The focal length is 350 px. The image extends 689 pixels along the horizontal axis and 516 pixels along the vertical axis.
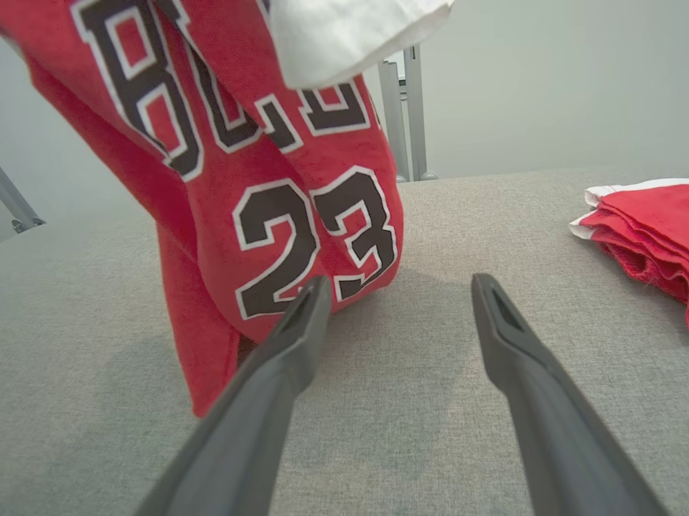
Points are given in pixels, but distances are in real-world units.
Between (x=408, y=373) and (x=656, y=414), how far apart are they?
5.60 inches

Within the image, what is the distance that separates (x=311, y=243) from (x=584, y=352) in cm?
18.5

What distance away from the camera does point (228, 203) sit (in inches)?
6.57

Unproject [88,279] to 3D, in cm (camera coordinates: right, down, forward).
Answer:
(-26.9, 2.2, 40.0)

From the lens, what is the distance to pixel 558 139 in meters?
0.681

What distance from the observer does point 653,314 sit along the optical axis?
0.219 m

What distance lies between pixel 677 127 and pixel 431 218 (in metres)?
0.661

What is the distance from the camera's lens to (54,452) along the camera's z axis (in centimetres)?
24.3

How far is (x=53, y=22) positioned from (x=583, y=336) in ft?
1.005

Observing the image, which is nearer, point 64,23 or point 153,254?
point 64,23

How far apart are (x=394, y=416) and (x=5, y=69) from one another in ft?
3.510

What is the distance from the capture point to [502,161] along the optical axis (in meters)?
0.732

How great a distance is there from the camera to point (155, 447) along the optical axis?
22.8cm

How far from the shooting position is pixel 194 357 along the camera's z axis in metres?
0.219

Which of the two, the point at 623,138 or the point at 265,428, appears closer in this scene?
the point at 265,428

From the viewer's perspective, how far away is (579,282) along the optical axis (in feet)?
0.837

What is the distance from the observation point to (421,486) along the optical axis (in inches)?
7.02

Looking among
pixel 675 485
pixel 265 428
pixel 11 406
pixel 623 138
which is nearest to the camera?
pixel 265 428

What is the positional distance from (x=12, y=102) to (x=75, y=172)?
18.6cm

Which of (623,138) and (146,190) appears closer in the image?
(146,190)

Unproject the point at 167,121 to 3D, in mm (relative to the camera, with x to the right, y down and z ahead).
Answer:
(-70, -54, 148)

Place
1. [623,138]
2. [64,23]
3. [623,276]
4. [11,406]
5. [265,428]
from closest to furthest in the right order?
[265,428]
[64,23]
[623,276]
[11,406]
[623,138]

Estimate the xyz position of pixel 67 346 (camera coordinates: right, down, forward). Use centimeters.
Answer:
(-23.3, 7.5, 31.9)
